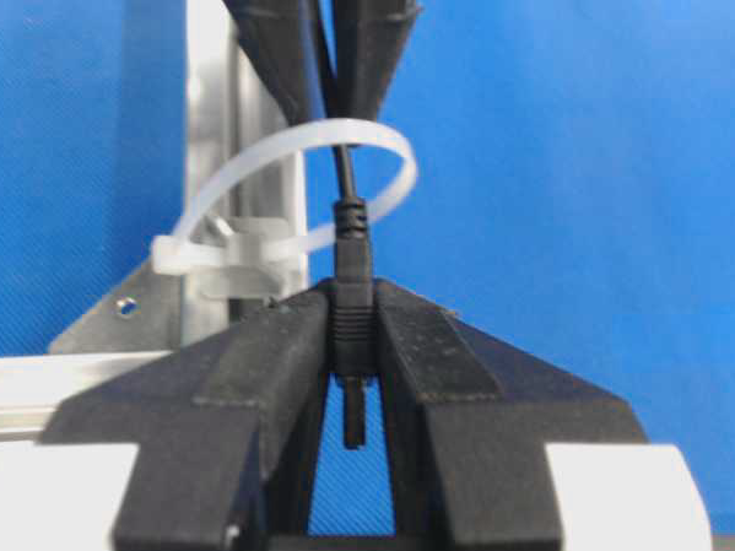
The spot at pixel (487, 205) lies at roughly 23.2 centimetres from the camera.
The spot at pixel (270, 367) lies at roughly 9.1 centimetres from the camera.
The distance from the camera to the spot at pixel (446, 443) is 7.1 centimetres.
